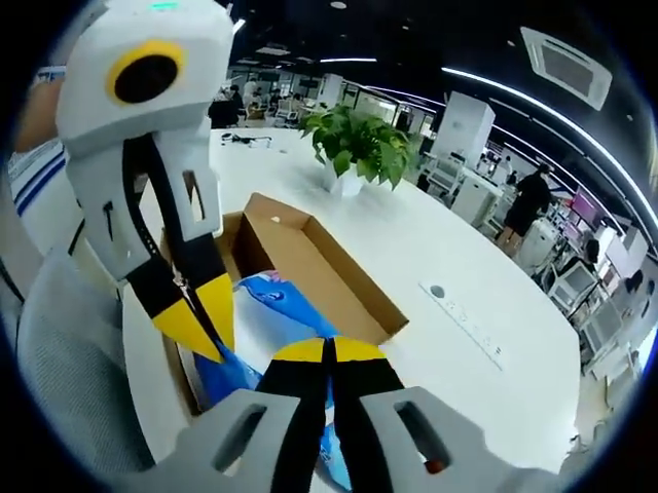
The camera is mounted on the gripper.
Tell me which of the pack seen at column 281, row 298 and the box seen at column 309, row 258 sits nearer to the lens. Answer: the pack
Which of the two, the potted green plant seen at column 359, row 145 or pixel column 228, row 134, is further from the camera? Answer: pixel column 228, row 134
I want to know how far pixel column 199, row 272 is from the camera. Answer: around 3.6 inches
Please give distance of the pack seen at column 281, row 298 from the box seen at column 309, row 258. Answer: around 9.1 inches
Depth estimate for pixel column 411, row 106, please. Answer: around 192.6 inches
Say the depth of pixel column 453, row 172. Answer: around 104.1 inches
